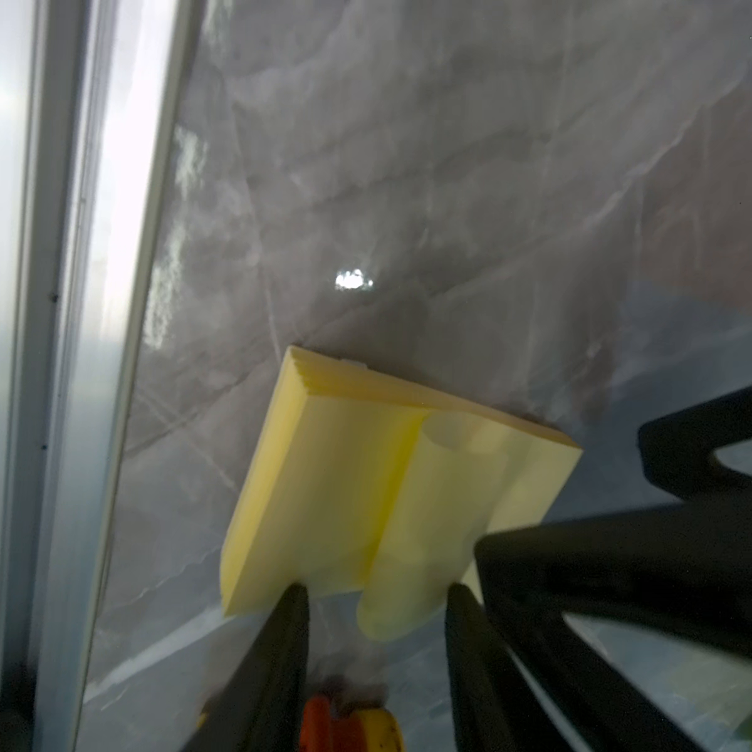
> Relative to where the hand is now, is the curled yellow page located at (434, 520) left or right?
right
